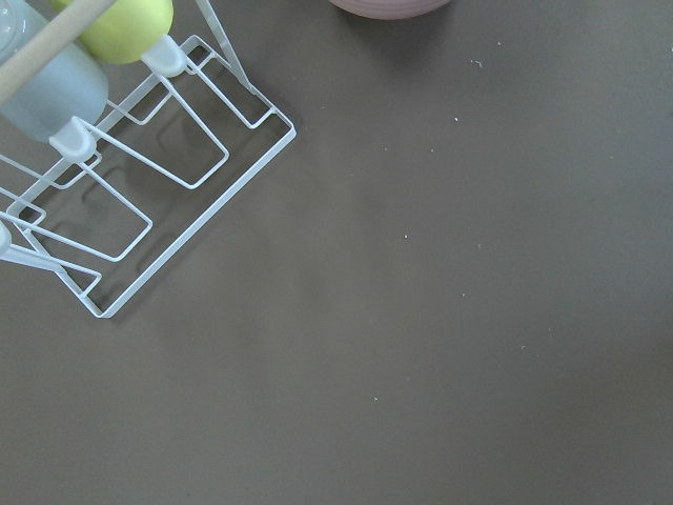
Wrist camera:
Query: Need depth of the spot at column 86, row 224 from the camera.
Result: about 42.3 cm
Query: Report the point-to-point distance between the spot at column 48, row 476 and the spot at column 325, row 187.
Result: about 32.4 cm
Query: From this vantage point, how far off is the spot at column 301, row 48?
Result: about 43.7 cm
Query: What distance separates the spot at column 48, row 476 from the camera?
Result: about 39.1 cm
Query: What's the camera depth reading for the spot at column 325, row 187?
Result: about 41.5 cm
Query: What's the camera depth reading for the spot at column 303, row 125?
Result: about 42.5 cm
